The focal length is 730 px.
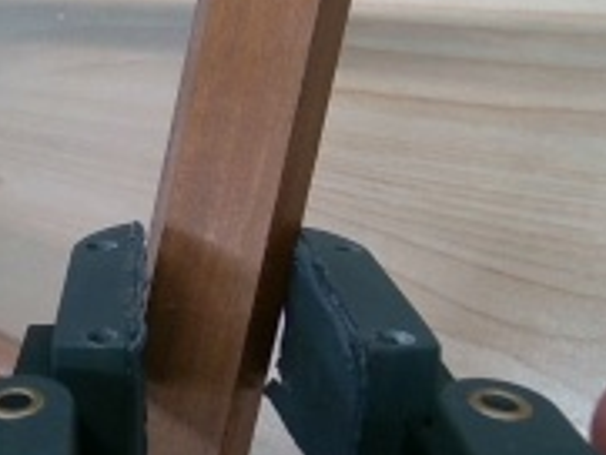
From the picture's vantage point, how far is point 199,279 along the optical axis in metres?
0.094

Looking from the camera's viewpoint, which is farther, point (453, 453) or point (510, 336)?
point (510, 336)

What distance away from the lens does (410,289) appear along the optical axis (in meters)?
0.172

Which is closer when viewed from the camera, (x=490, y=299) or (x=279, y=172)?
(x=279, y=172)

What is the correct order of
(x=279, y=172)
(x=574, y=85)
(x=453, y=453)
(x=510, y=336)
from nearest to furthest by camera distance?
(x=453, y=453) → (x=279, y=172) → (x=510, y=336) → (x=574, y=85)

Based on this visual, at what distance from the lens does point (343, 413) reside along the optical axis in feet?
0.261

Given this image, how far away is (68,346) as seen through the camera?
0.233 ft

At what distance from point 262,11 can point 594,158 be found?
108mm

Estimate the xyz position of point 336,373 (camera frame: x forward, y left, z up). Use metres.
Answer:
(0.081, -0.003, -0.016)

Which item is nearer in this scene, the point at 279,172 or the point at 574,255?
the point at 279,172

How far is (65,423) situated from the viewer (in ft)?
0.210

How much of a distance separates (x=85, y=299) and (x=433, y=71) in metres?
0.143

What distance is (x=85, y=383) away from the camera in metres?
0.072

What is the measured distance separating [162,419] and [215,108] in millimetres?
42

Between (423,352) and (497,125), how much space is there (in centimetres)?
12.2

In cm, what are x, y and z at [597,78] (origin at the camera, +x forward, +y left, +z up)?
(18.7, -6.7, 3.5)

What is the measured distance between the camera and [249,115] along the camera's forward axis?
93 mm

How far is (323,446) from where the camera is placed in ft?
0.281

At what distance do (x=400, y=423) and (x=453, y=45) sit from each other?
14.7 cm

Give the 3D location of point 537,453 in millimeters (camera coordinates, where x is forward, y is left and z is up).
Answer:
(68, -20, -20)

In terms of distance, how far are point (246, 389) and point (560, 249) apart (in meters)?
0.097

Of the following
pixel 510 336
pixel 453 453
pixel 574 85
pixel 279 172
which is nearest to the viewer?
pixel 453 453

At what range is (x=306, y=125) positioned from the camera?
9.2 cm
